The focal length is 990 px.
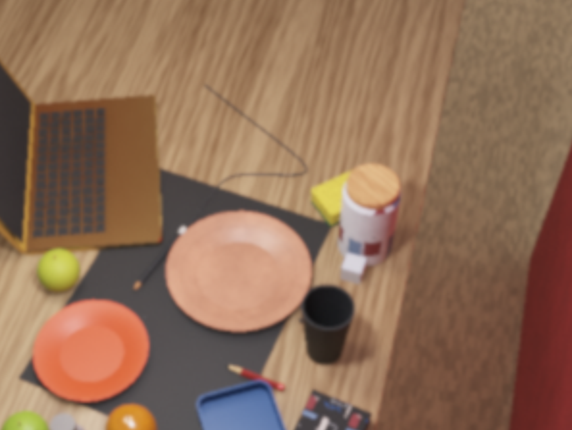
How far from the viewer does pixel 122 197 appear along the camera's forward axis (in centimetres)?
153.1

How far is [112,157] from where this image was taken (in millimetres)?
1582

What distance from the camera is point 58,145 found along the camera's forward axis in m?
1.594

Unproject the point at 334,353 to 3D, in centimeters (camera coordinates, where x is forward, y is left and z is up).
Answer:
(134.4, -6.3, -18.6)

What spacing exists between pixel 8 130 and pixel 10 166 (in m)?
0.067

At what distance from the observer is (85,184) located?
5.068ft

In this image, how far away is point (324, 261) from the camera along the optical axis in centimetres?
148.0

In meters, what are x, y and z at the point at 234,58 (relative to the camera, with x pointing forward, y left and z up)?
(1.744, 0.093, 0.275)

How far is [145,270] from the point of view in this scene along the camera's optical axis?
1.461m

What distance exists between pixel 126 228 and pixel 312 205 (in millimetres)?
291

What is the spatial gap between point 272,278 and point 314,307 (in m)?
0.126

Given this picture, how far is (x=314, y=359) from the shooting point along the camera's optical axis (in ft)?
4.475

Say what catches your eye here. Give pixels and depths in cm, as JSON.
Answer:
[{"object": "cup", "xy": [326, 313], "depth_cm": 136.1}, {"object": "laptop", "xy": [56, 162], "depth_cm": 157.1}, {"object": "tray", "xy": [245, 425], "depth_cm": 130.9}]

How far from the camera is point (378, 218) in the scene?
138.2cm
